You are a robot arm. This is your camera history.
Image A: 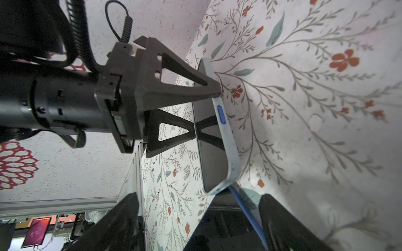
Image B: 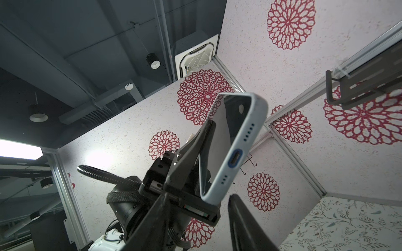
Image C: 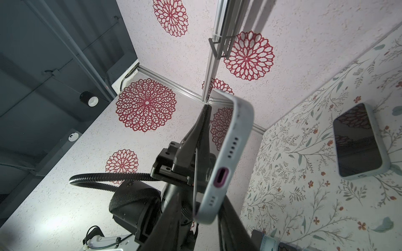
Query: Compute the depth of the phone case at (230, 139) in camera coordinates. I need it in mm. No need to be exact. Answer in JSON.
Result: {"estimate_mm": 64}
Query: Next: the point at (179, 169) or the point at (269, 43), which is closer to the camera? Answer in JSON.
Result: {"estimate": "point at (179, 169)"}
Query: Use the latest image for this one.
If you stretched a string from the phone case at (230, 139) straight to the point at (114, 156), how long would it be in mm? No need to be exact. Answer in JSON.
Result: {"estimate_mm": 875}
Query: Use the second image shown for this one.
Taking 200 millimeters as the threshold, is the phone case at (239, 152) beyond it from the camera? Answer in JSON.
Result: {"estimate": false}
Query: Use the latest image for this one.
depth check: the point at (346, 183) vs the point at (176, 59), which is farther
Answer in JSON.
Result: {"estimate": "point at (176, 59)"}
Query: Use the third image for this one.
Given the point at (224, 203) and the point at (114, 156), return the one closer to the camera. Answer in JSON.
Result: {"estimate": "point at (224, 203)"}
